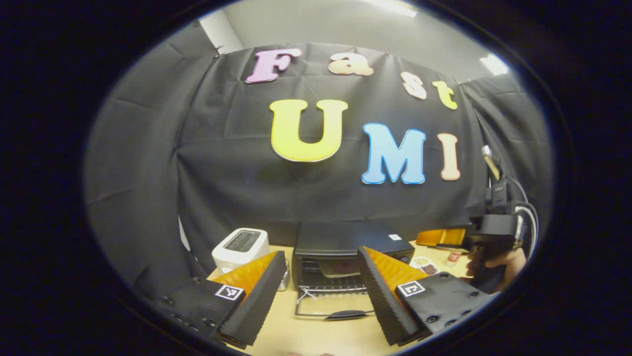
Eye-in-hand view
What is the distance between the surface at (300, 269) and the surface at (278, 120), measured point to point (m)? 0.637
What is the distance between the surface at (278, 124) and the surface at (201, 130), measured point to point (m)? 0.407
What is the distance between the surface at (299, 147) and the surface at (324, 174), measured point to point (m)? 0.164
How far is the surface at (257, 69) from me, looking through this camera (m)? 0.616
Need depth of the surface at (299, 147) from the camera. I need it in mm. 637
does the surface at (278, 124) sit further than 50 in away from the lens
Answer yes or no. No
